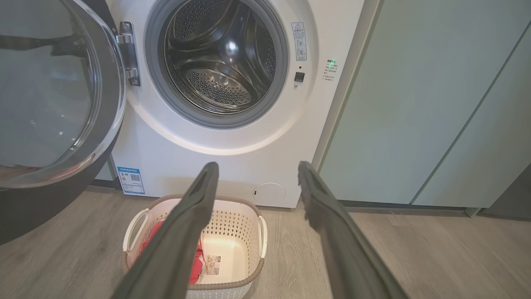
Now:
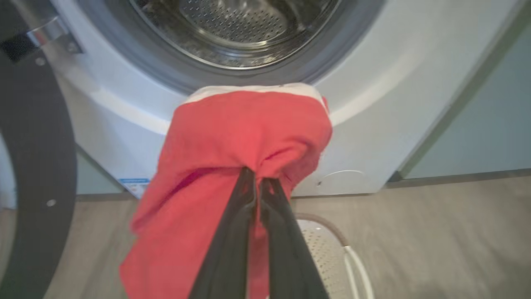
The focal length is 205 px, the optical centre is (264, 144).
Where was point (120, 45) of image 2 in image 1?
[160, 87]
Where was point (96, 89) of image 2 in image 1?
[136, 104]
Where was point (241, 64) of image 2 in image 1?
[217, 111]
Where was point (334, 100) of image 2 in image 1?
[262, 134]
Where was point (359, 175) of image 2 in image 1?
[280, 189]
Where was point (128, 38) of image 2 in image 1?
[165, 85]
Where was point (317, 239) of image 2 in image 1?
[245, 220]
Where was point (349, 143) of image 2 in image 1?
[271, 161]
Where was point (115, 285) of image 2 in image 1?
[86, 249]
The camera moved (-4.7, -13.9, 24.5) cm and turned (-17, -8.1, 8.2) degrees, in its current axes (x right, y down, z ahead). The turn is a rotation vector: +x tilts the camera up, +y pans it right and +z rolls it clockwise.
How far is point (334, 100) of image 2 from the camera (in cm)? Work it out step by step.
In image 1: (262, 134)
Lens distortion: small
With the camera's turn undone = (262, 134) rotated by (17, 8.1, -8.2) degrees = (286, 68)
Parallax in x = 286 - 334 = -48 px
Pixels from centre = 286 - 264 = 22 px
Depth = (focal length × move right - pixels from centre × move ahead) / parallax = (205 × (-4.7) - 22 × 24.5) / (-48) = (-963.5 - 539) / (-48) = -1502.5 / (-48) = 31.3 cm
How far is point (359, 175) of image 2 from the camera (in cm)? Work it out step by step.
In image 1: (280, 189)
Lens distortion: small
With the camera's turn undone = (280, 189) rotated by (17, 8.1, -8.2) degrees = (311, 123)
Parallax in y = 123 - 175 = -52 px
Pixels from centre = 123 - 144 = -21 px
Depth = (focal length × move down - pixels from centre × move ahead) / parallax = (205 × (-13.9) - (-21) × 24.5) / (-52) = (-2849.5 - (-514.5)) / (-52) = -2335 / (-52) = 44.9 cm
